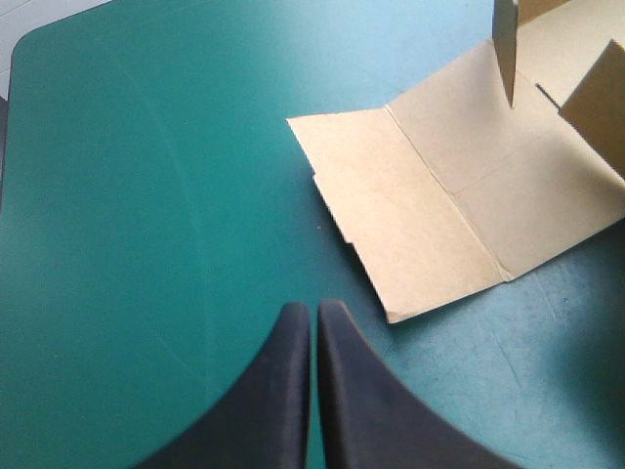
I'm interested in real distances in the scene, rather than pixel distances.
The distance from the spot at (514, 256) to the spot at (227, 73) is 31.8 cm.
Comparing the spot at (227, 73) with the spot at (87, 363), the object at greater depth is the spot at (227, 73).
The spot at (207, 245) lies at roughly 41.5 cm from the camera.
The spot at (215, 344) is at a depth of 37.8 cm.
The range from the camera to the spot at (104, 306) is 41.4 cm.
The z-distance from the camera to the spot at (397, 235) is 37.0 cm.
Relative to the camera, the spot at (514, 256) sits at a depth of 35.3 cm.
